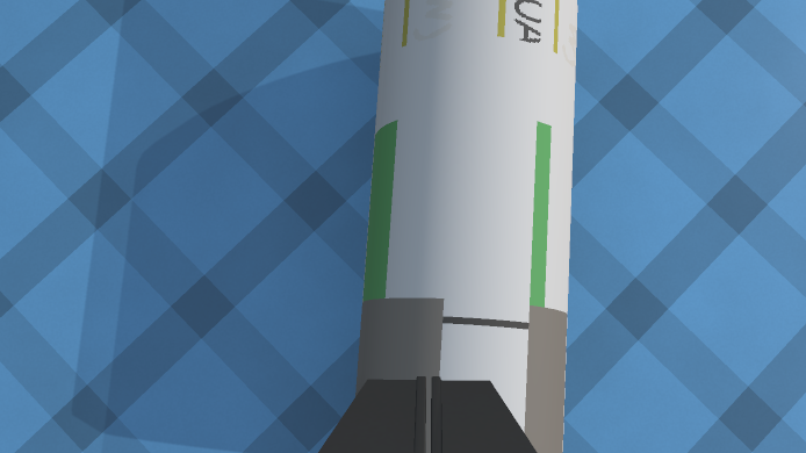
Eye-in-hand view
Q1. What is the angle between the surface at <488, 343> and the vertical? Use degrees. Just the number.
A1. 83

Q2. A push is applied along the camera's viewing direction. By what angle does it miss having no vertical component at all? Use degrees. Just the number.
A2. 79

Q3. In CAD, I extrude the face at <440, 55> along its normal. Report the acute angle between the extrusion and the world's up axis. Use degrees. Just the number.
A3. 25

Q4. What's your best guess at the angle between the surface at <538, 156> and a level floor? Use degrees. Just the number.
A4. 33

